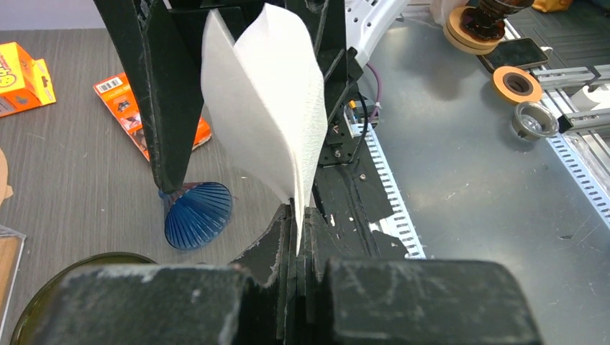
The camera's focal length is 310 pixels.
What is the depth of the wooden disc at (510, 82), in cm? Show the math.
Physical span ≈ 9.8 cm
Edges: (495, 72), (538, 100)
Apparent span = √((538 − 495)² + (100 − 72)²) = 51 px
Distance from the camera = focal length × physical span / apparent span = 310 × 9.8 / 51 = 59.6 cm
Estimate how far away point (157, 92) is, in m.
0.140
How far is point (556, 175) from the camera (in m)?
0.552
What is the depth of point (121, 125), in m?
0.483
